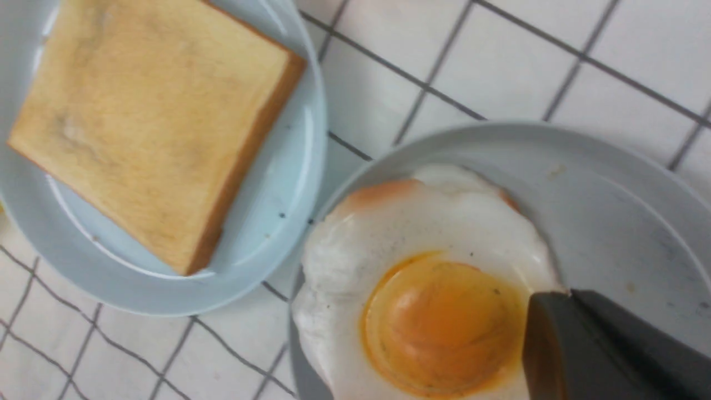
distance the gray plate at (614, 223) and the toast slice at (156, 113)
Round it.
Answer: Around 8 in, point to point.
